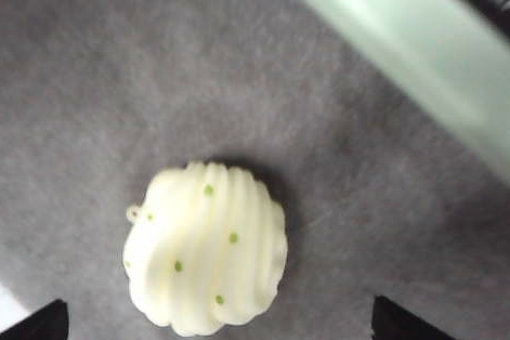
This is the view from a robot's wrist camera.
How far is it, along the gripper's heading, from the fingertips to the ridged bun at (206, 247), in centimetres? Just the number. 3.0
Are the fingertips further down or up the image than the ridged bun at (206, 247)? down
